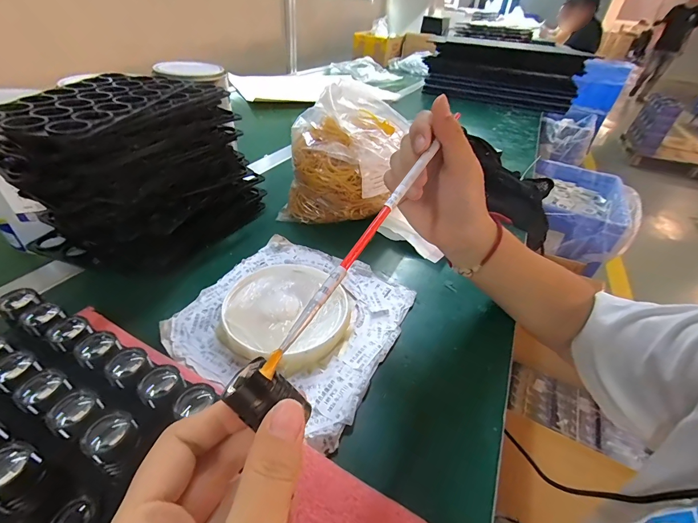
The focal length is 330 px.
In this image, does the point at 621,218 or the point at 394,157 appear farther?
the point at 621,218

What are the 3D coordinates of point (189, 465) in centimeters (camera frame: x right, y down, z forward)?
(-6.4, 8.2, 13.4)

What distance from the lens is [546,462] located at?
58.6cm

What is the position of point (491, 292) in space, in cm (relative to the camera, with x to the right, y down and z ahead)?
(14.7, 3.2, 34.4)

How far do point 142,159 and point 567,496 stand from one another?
76.8cm

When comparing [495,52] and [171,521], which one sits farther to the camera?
[495,52]

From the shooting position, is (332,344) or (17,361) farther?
(332,344)

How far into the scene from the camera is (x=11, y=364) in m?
0.19

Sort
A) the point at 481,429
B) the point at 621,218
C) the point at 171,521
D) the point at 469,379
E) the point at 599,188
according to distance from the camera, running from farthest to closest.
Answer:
the point at 599,188 > the point at 621,218 > the point at 469,379 > the point at 481,429 > the point at 171,521

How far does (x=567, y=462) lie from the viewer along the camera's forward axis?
0.60 meters

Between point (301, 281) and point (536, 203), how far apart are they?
15.78 inches

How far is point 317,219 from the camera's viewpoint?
0.47 m

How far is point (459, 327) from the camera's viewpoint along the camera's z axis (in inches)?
13.73

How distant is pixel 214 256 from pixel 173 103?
174mm

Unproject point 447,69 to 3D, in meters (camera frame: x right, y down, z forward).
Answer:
(0.359, -0.699, 1.208)

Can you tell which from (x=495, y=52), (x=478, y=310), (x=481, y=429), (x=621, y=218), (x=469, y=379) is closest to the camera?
(x=481, y=429)

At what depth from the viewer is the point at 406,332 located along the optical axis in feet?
1.10

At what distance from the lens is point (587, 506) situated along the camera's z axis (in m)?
0.52

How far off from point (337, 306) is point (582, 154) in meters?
2.56

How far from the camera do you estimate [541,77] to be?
1.08m

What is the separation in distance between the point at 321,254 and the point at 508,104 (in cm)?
104.1

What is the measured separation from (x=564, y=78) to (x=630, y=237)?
56.8 cm

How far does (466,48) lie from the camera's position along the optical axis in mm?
1115
